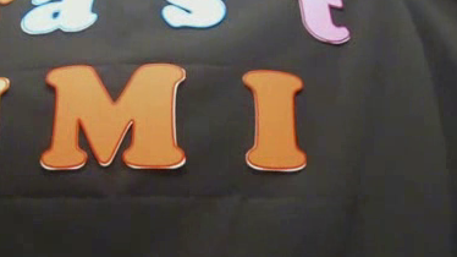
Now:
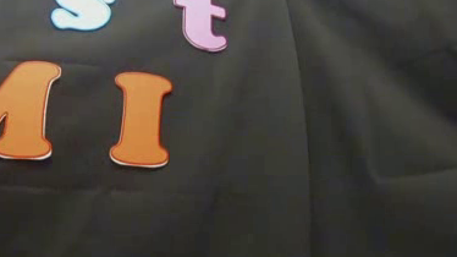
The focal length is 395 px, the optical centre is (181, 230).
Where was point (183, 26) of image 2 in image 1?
[302, 18]
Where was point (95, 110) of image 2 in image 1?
[226, 113]
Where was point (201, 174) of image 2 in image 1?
[339, 177]
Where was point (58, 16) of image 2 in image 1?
[169, 14]
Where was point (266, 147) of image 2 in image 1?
[406, 146]
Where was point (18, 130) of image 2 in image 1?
[147, 138]
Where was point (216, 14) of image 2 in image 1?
[333, 3]
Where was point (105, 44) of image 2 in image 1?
[226, 42]
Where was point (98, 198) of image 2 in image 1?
[236, 206]
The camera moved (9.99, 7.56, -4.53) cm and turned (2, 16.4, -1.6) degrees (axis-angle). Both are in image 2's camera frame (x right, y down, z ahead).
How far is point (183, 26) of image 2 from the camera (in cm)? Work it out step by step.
Match in image 1: (302, 18)
Lens distortion: too large to triangulate
Estimated depth ≈ 126.6 cm
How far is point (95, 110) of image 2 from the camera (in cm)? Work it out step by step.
Match in image 1: (226, 113)
Lens distortion: too large to triangulate
Estimated depth ≈ 117.9 cm
